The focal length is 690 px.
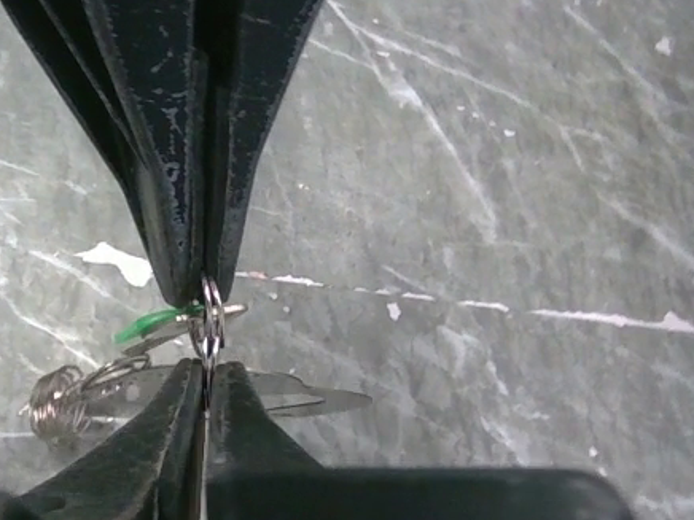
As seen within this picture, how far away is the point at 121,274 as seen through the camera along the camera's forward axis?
0.985 ft

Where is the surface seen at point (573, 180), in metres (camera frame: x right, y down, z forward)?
(0.122, -0.043, 0.406)

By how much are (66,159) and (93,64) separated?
0.678ft

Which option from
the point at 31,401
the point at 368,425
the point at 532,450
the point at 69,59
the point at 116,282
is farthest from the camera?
the point at 532,450

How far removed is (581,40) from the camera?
1.447 ft

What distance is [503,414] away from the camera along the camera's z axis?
34.7 cm

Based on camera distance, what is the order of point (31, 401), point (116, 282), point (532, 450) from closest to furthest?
point (31, 401) < point (116, 282) < point (532, 450)

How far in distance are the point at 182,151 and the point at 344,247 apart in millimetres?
231

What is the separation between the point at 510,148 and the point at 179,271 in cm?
29.6

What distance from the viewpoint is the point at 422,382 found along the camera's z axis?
0.337m

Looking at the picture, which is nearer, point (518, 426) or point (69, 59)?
point (69, 59)

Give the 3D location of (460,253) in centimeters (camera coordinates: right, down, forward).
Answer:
(5.6, -0.3, 36.6)

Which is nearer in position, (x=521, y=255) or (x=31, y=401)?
(x=31, y=401)

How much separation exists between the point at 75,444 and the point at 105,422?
0.015 metres

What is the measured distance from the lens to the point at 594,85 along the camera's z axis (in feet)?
1.421

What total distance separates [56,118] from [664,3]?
38.2cm

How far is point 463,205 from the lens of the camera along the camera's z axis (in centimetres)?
37.6

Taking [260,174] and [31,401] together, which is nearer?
[31,401]

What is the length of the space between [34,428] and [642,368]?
304mm

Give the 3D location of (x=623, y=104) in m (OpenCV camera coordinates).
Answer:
(0.158, -0.090, 0.436)

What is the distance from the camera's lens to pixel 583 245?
1.294ft

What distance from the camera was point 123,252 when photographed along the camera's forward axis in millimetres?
304

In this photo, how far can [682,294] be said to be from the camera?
0.408 m
